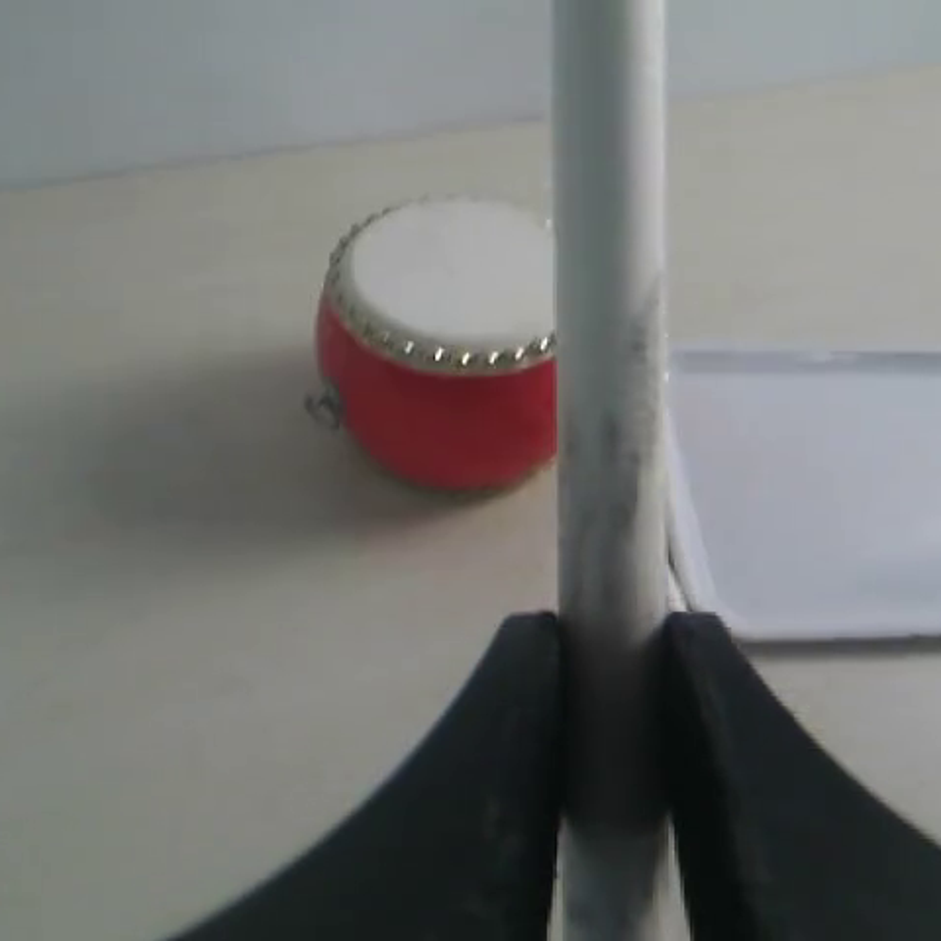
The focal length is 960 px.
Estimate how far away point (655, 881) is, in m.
0.11
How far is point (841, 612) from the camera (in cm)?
45.5
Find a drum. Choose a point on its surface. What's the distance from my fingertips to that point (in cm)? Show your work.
Where the fingertips would meet: at (615, 683), depth ≈ 12.0 cm
Drum: at (434, 338), depth ≈ 40.3 cm
Ahead = object depth - fingertip depth = 40.3 - 12.0 = 28.3 cm
Right of the fingertips ≈ -7.2 cm
Down from the fingertips ≈ -6.9 cm
Distance = √(ahead² + right² + down²) = √(28.3² + (-7.2)² + (-6.9)²) = 30.0 cm
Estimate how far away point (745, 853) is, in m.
0.07
